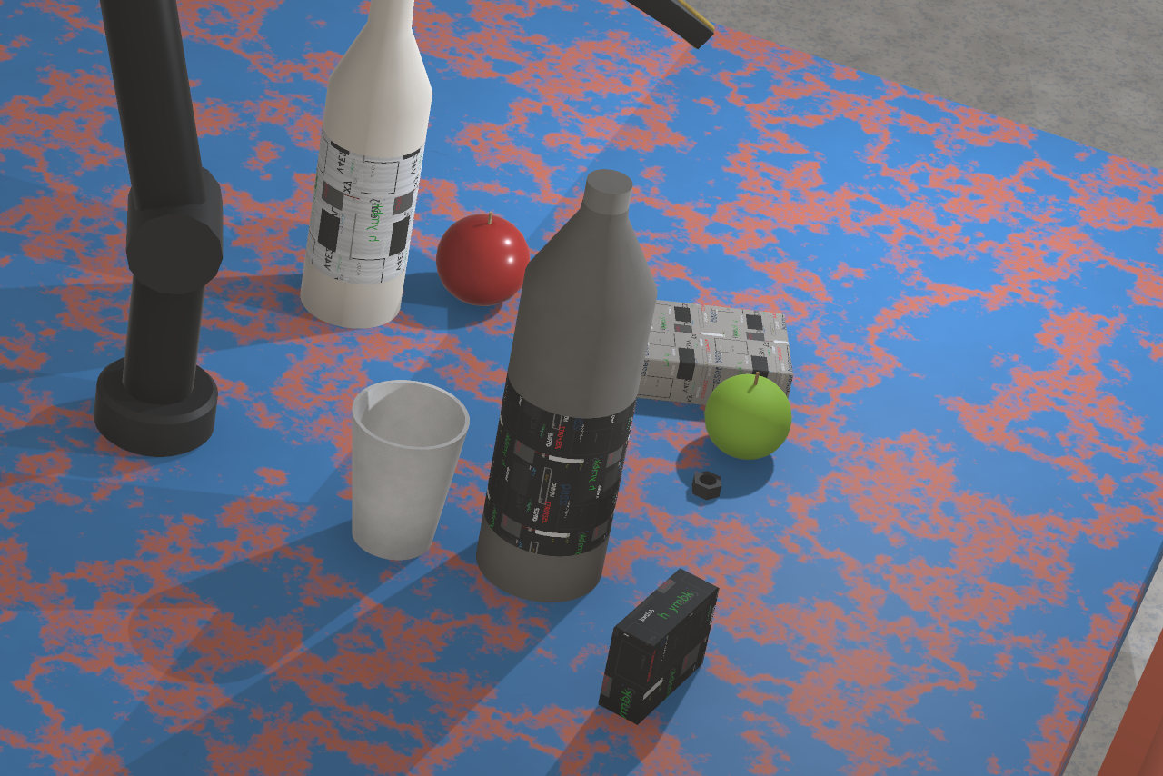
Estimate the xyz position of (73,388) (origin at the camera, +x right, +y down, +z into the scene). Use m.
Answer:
(-0.362, 0.000, 2.606)

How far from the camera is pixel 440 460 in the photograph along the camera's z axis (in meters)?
2.45

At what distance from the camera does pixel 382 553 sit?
249.7cm

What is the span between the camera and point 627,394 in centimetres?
240.9

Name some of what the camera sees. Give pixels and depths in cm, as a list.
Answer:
- nut (706,485): 261.0 cm
- cup (402,464): 244.1 cm

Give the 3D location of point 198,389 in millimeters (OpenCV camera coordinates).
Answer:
(-269, 1, 2568)

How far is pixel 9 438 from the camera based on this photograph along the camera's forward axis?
8.352ft

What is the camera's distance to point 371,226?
2672 millimetres

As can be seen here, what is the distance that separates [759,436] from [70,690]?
562 mm

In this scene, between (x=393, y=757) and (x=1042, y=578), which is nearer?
(x=393, y=757)

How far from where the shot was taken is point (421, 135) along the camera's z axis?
2651 millimetres

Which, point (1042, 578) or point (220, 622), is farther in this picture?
point (1042, 578)

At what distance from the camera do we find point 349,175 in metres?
2.65

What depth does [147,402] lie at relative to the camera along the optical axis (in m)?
2.54

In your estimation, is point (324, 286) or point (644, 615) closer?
point (644, 615)

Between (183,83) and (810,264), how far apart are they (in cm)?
66.3

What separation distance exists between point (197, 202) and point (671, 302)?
0.44m

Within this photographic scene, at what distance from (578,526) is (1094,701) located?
381 millimetres
